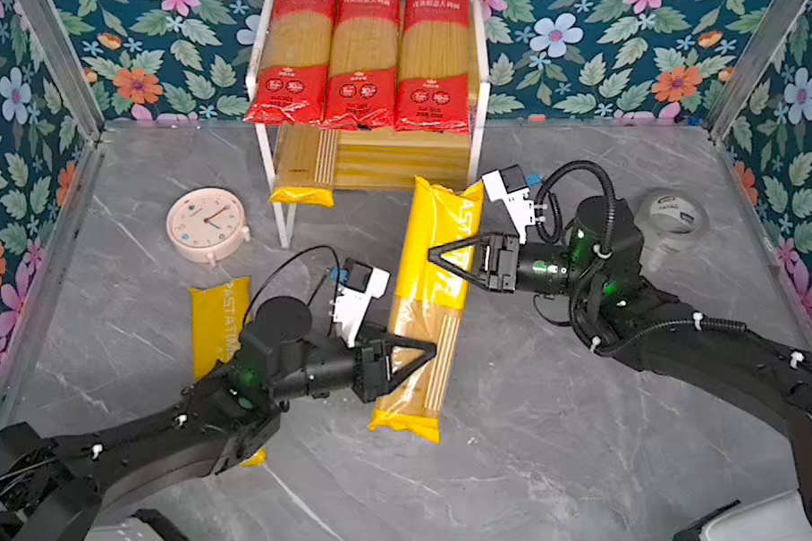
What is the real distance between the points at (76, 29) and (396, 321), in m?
0.761
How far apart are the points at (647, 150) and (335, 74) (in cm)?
68.2
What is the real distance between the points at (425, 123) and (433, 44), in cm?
13.4
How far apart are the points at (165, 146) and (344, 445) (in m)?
0.647
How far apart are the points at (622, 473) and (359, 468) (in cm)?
34.0
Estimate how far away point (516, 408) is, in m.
0.897
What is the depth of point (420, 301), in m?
0.757
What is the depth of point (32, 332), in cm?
101.2
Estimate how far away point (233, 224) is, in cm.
105.7
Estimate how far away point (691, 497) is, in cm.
83.2
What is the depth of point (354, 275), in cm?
72.1
